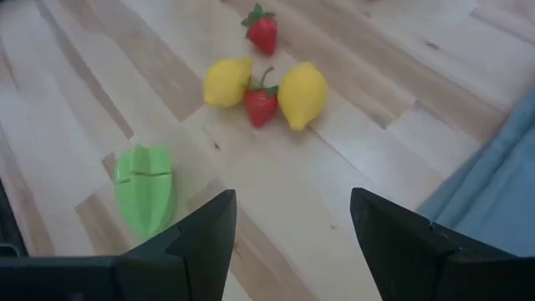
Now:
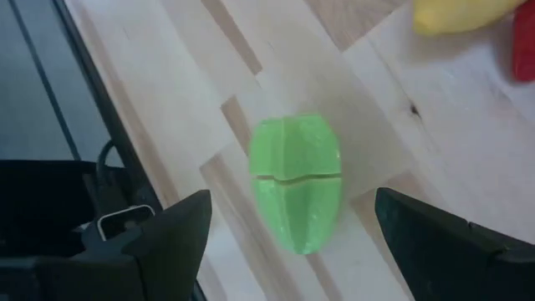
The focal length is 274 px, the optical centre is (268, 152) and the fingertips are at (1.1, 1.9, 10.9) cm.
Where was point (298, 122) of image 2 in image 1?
[148, 149]
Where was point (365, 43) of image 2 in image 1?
[192, 117]
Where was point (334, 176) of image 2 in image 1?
[166, 174]
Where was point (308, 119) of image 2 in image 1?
[154, 147]
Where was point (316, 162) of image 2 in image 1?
[155, 167]
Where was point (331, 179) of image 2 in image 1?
[163, 176]
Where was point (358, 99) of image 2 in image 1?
[188, 145]
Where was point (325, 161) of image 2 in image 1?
[161, 167]
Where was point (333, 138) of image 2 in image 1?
[167, 156]
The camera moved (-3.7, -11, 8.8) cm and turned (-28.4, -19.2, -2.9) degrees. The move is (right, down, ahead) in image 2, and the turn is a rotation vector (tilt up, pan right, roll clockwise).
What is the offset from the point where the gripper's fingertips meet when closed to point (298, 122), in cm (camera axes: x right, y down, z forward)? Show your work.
Match in image 1: (148, 149)
Lens distortion: small
With the camera's turn undone = (148, 149) rotated by (28.4, 19.2, 2.9) degrees = (243, 1)
Shift in y = 1 - 122 = -121 px
Pixels from centre = 1 - 152 = -151 px
Depth = (focal length · move down - pixels from centre · move ahead) / shift = (274 · (-11) - (-151) · 8.8) / (-121) = (-3014 - (-1328.8)) / (-121) = -1685.2 / (-121) = 13.9 cm
Right of the camera = (x - centre x) · depth / focal length = (298 - 268) · 13.9 / 274 = 1.5 cm
Down from the camera = (y - centre y) · depth / focal length = (122 - 152) · 13.9 / 274 = -1.5 cm
From the fingertips = (right, down, depth) - fingertips = (1.5, -1.5, 13.9) - (1.1, 1.9, 10.9) = (0.4, -3.4, 3.0) cm
Would the fingertips close on that exact spot? no
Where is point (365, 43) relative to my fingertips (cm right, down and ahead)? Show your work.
Match in image 1: (192, 117)
Lens distortion: small
With the camera's turn undone = (192, 117) rotated by (28.4, 19.2, 2.9) degrees = (288, -43)
Shift in y = -43 - 43 = -86 px
Pixels from centre = -43 - 152 = -195 px
Depth = (focal length · move down - pixels from centre · move ahead) / shift = (274 · (-11) - (-195) · 8.8) / (-86) = (-3014 - (-1716)) / (-86) = -1298 / (-86) = 15.1 cm
Right of the camera = (x - centre x) · depth / focal length = (365 - 268) · 15.1 / 274 = 5.3 cm
Down from the camera = (y - centre y) · depth / focal length = (43 - 152) · 15.1 / 274 = -6.0 cm
From the fingertips = (right, down, depth) - fingertips = (5.3, -6.0, 15.1) - (1.1, 1.9, 10.9) = (4.2, -7.9, 4.2) cm
Would the fingertips close on that exact spot? no
